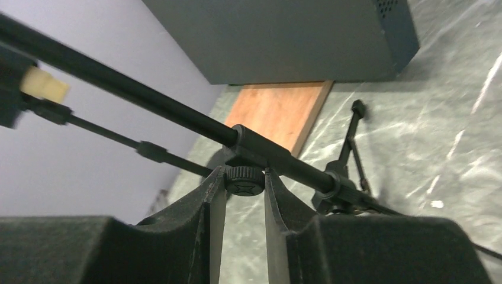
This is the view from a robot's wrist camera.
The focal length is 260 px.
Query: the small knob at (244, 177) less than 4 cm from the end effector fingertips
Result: Yes
